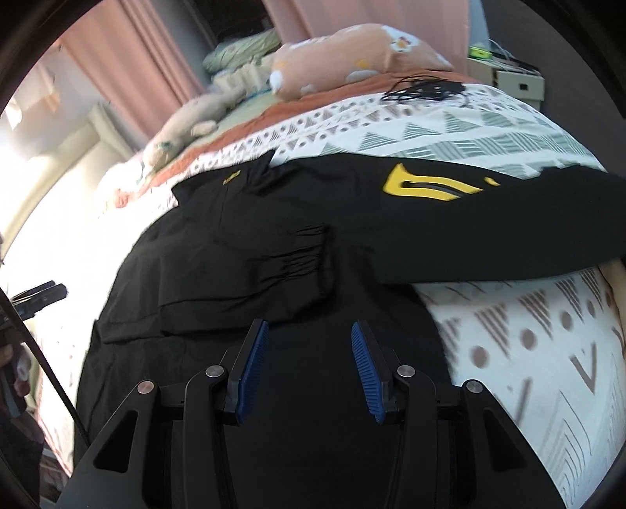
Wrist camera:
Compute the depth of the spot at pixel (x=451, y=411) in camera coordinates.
around 6.2cm
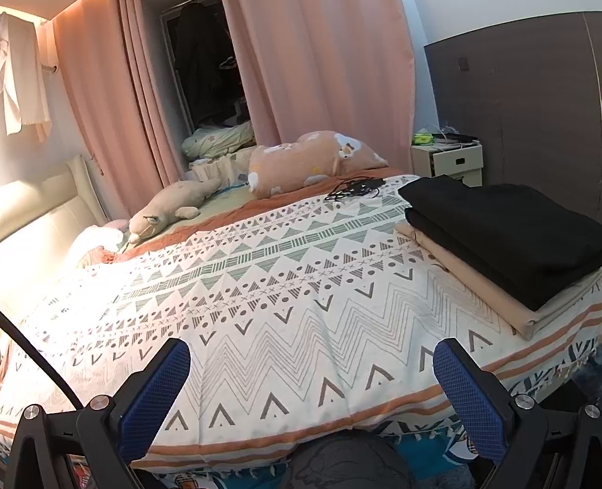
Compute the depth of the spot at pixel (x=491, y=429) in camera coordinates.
around 5.9cm
